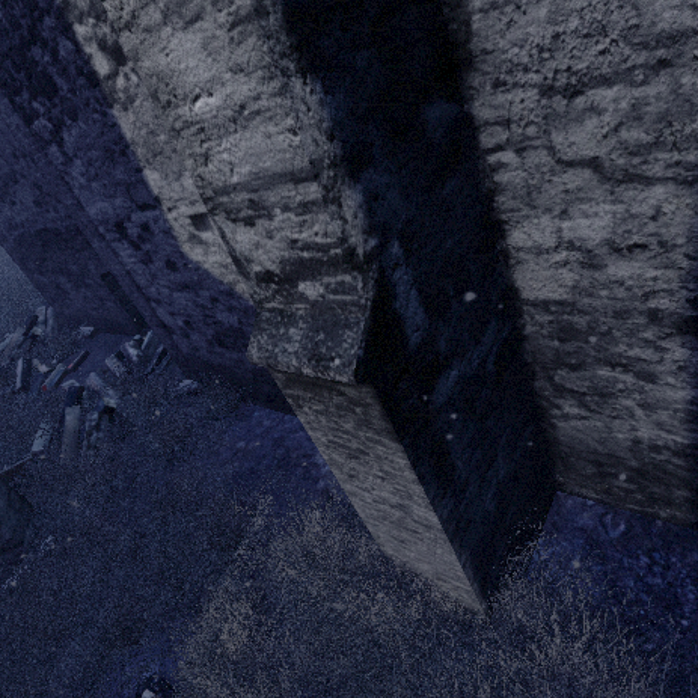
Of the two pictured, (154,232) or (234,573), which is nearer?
(234,573)

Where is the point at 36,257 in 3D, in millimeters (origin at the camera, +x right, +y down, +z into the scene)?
(-5982, -1764, 8600)

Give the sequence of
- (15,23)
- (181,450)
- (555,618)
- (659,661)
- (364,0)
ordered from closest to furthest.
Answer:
(364,0), (659,661), (555,618), (15,23), (181,450)

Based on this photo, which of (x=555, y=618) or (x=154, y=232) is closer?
(x=555, y=618)

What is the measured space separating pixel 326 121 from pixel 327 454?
162cm

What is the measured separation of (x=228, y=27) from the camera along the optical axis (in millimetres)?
1267

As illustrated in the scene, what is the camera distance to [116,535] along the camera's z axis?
170 inches

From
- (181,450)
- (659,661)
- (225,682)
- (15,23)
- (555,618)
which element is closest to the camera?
(659,661)

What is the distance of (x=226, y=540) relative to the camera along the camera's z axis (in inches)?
158

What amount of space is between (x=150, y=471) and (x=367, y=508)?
3.38 metres

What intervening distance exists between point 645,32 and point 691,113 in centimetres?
32

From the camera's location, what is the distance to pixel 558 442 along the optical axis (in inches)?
130

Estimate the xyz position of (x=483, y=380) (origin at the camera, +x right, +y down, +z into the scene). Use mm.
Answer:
(668, 153, 2546)

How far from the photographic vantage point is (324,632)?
313 cm

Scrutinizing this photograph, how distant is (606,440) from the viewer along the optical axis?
10.0ft

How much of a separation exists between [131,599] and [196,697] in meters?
0.99

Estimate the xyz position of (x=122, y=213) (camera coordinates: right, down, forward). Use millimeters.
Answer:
(-2186, -1311, 4389)

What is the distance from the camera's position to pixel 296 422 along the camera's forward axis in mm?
5231

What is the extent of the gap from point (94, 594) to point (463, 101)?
15.1 ft

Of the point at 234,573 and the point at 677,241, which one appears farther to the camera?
the point at 234,573

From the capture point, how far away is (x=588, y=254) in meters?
2.31

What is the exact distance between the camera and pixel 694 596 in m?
2.93

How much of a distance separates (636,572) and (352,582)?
1721 millimetres
